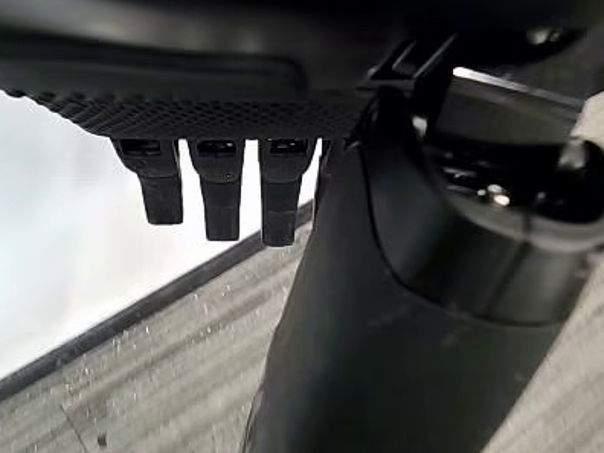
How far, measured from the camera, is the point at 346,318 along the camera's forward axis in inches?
2.78

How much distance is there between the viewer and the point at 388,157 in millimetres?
62

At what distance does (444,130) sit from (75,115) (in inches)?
2.58

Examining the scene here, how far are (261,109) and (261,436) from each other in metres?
0.064

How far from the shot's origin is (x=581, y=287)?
66 mm

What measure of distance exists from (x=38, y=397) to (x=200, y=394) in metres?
0.174

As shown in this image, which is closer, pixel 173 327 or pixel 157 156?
pixel 157 156

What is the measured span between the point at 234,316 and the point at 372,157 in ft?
1.573

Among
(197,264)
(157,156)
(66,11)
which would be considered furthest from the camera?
(197,264)

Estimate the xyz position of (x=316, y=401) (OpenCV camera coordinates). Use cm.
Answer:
(0.2, 3.1, 8.1)

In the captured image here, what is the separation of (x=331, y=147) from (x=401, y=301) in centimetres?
3.7

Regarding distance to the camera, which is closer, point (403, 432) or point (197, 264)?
point (403, 432)

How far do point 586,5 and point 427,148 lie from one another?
0.072 ft

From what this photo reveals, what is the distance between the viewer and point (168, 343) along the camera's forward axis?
0.505m

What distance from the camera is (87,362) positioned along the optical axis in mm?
492

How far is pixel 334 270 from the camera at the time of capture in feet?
0.232

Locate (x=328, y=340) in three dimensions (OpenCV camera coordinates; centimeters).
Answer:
(0.4, 1.8, 7.4)

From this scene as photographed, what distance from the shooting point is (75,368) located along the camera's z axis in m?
0.488

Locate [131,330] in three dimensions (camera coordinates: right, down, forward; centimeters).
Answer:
(-19.1, 11.6, 50.4)

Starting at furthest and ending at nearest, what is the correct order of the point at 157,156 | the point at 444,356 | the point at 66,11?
the point at 157,156, the point at 444,356, the point at 66,11

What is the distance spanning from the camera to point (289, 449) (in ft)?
0.282

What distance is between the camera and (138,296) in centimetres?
45.1
